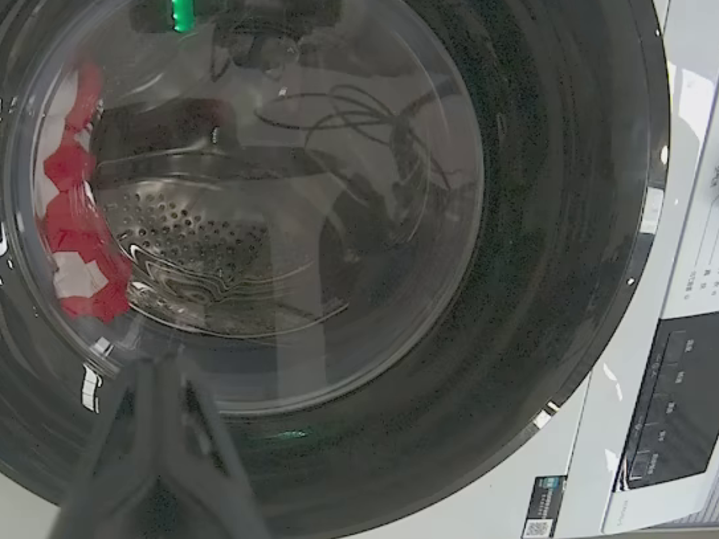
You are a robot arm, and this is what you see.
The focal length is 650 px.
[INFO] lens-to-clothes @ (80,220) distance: 0.408 m
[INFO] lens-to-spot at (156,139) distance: 0.407 m
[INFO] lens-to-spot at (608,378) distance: 0.482 m
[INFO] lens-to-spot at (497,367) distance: 0.420 m
